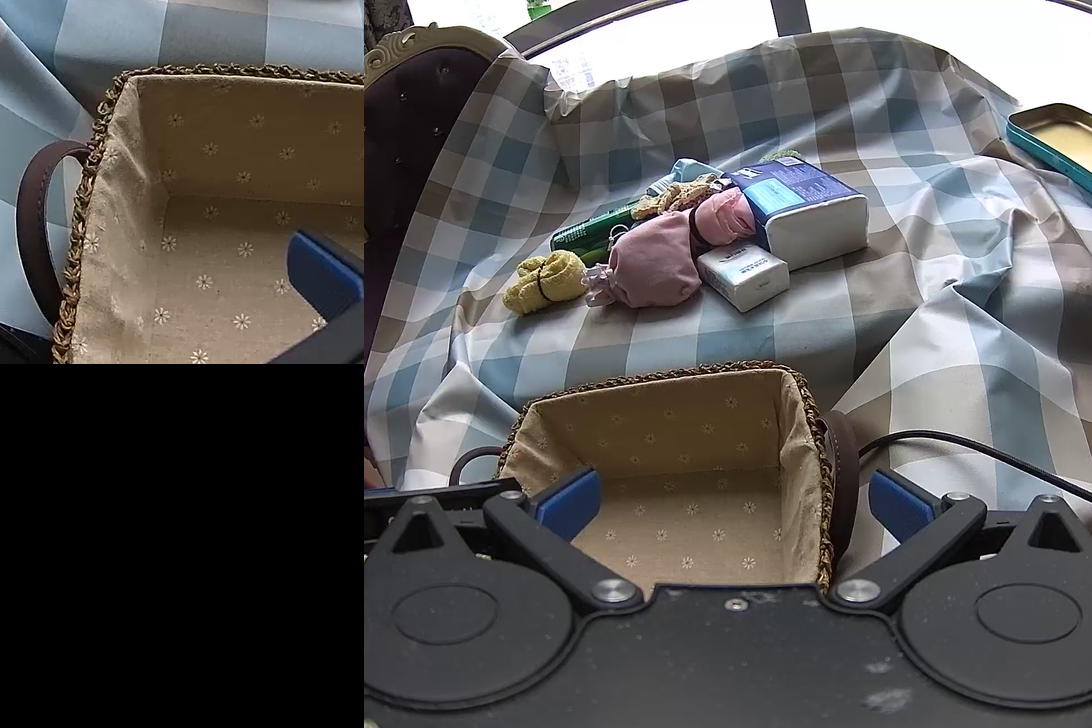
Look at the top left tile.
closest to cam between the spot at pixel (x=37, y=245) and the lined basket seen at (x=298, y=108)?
spot at pixel (x=37, y=245)

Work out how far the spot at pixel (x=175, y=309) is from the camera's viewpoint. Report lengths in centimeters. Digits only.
29.0

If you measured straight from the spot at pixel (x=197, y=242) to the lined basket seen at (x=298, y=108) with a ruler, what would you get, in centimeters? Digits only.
10.3

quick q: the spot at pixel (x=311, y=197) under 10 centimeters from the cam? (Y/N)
N

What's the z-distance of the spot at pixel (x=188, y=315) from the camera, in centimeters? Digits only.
28.9

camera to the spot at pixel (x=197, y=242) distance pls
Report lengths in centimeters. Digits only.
31.4

